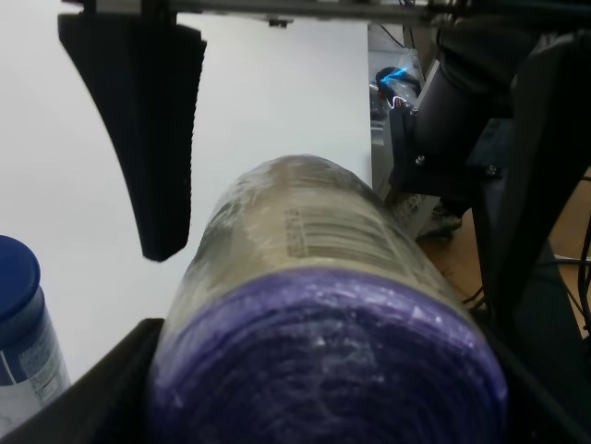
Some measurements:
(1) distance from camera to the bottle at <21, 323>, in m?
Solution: 0.245 metres
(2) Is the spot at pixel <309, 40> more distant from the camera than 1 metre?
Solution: No
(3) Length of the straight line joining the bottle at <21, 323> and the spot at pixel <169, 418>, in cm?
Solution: 19.5 centimetres
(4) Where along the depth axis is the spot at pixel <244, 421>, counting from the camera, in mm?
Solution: 77 millimetres
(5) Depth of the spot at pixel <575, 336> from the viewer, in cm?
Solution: 43.5 centimetres
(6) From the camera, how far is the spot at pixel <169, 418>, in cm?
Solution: 7.9 centimetres
